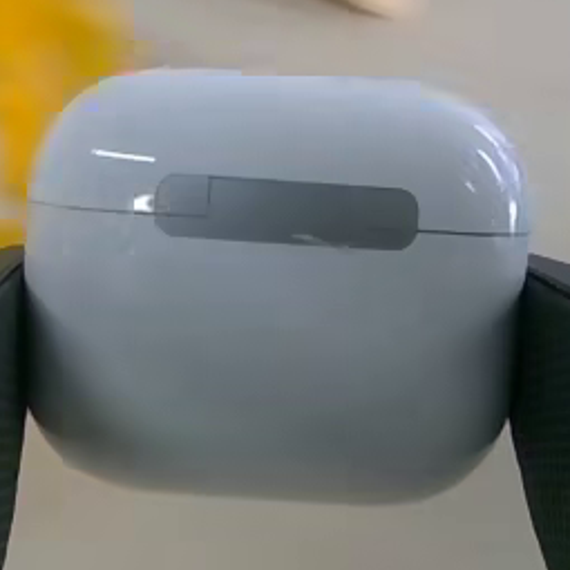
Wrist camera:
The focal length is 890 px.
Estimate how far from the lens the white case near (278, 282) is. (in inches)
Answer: It's roughly 3.4 in from the lens.
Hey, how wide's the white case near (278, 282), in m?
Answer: roughly 0.049 m
